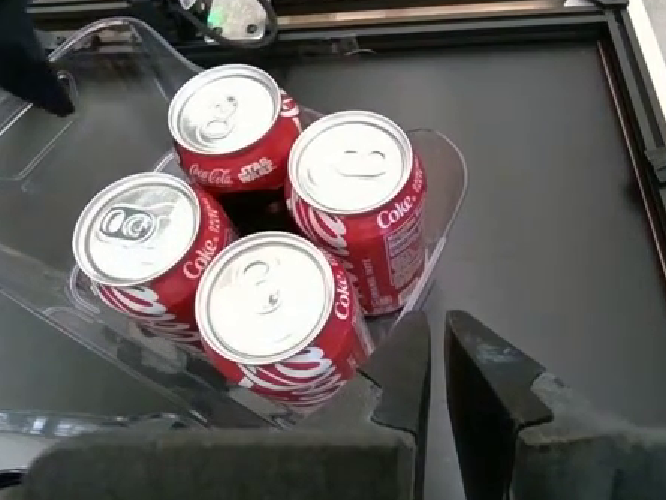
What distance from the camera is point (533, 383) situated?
67 millimetres

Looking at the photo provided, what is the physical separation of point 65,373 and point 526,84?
42.6 centimetres

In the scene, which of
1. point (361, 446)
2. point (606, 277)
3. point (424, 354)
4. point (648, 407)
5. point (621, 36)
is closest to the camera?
point (361, 446)

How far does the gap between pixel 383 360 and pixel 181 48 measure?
468 mm

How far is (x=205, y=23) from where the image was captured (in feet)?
1.44

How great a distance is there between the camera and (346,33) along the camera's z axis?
42.6 centimetres

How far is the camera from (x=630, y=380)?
0.948 ft

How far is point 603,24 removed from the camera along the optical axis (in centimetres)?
39.5

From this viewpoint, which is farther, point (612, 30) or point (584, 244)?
point (612, 30)

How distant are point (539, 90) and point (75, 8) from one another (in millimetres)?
422

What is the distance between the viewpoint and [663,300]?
0.31 meters

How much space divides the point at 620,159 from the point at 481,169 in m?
0.11

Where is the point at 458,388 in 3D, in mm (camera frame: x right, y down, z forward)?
(23, 25, 85)

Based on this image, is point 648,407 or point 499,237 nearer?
point 648,407

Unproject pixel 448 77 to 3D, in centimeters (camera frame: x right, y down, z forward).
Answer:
(10.2, -15.2, 41.6)

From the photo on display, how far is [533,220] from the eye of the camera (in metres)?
0.35

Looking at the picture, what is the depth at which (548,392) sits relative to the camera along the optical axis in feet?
0.21

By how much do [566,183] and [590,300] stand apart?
0.10 metres

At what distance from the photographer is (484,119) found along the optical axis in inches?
15.43

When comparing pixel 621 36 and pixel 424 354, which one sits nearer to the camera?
pixel 424 354

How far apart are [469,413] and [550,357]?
0.26 metres

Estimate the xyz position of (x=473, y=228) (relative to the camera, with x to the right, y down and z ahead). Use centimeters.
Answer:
(10.4, -1.6, 34.9)

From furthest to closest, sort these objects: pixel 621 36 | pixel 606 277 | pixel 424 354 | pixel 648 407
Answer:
pixel 621 36, pixel 606 277, pixel 648 407, pixel 424 354
